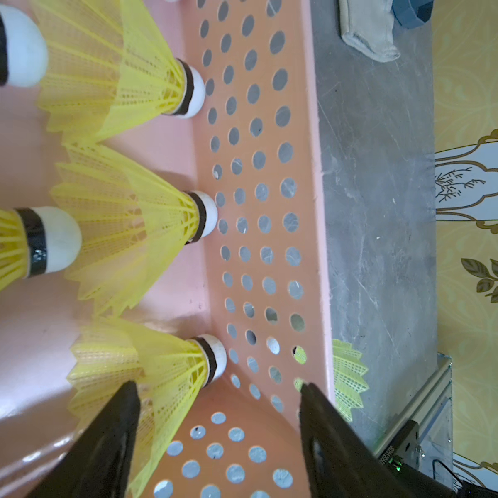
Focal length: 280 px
The in-plane displacement between the gripper axis and the yellow-green shuttlecock at (x=117, y=80) amounts to one inch left and four inches up.
